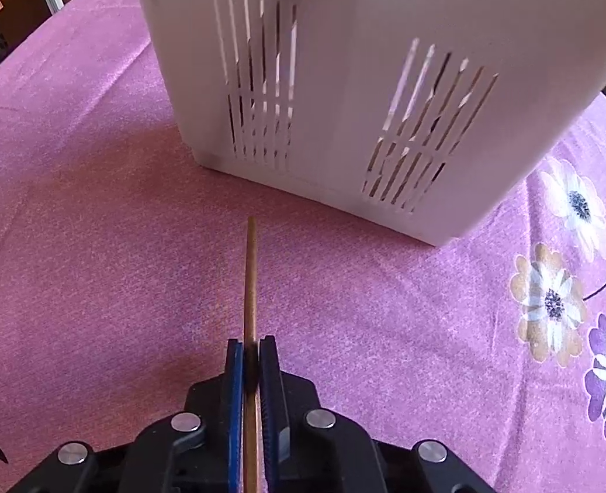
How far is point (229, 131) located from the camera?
13.4 centimetres

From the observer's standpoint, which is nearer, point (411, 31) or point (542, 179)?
point (411, 31)

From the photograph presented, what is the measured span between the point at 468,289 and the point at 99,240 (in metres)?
0.17

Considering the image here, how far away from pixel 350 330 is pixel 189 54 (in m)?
0.12

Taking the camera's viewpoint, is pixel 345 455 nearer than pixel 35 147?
Yes

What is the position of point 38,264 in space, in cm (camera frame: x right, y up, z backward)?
(-12.6, -0.7, -13.9)

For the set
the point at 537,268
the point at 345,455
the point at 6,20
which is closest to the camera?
the point at 345,455

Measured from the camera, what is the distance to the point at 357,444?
68 mm

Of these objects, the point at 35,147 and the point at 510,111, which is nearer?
the point at 510,111

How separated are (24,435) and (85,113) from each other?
0.18m

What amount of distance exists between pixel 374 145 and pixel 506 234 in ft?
0.34

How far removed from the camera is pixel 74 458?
5.3 cm

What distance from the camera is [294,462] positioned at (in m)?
0.07

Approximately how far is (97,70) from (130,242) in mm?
147

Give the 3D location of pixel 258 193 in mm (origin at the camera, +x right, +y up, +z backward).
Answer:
(-20, 25, -165)

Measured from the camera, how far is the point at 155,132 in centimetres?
17.6

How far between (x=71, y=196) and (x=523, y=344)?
9.37 inches

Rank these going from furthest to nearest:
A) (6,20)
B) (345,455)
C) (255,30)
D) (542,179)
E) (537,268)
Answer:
(6,20) → (542,179) → (537,268) → (255,30) → (345,455)

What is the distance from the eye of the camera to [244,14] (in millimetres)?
83

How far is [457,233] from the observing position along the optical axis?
144 mm

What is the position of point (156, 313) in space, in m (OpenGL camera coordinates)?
(-0.059, -0.027, -0.136)

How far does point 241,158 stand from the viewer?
149 mm

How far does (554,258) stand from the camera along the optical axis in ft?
0.55
